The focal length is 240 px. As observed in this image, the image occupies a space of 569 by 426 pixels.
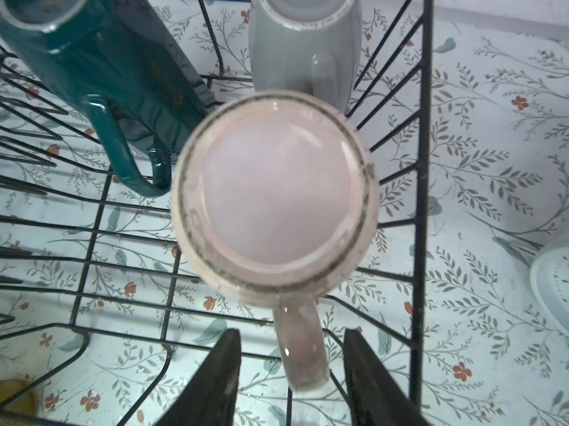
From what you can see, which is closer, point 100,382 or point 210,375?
point 210,375

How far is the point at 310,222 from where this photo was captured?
88 millimetres

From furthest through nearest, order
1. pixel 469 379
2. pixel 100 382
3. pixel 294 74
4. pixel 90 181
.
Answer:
pixel 90 181 → pixel 100 382 → pixel 469 379 → pixel 294 74

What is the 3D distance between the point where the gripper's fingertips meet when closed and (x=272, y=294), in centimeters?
2.5

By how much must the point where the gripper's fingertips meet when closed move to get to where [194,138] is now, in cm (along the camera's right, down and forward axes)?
(-4.0, -7.7, 0.1)

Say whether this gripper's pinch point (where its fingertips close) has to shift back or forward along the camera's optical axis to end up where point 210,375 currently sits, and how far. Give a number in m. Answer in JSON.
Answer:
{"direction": "back", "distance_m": 0.026}

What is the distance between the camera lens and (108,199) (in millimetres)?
248

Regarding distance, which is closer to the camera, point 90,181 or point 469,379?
point 469,379

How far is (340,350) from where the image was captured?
21.2 cm

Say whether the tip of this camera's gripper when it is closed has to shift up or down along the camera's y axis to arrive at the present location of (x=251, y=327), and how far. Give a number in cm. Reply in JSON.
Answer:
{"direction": "down", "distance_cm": 4.8}

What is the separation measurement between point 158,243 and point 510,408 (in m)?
0.338

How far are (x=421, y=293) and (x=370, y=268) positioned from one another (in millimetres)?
119

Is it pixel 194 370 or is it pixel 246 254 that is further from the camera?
pixel 194 370

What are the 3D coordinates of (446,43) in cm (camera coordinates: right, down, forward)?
(17.5, -17.0, 24.8)

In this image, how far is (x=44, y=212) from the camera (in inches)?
9.91

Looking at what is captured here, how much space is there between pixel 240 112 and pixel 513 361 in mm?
286

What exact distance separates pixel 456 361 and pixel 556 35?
328mm

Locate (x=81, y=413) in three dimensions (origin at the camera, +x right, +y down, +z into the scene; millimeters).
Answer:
(-180, 167, 221)

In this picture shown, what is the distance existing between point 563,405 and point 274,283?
0.287 m

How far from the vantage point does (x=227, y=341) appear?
85mm

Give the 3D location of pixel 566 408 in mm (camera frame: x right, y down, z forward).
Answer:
(234, 151, 193)

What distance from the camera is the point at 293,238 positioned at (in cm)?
8.8

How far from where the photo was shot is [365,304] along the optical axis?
0.216m

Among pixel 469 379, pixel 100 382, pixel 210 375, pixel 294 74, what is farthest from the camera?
pixel 100 382

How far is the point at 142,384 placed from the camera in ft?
0.724

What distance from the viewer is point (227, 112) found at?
0.097 meters

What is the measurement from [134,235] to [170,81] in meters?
0.148
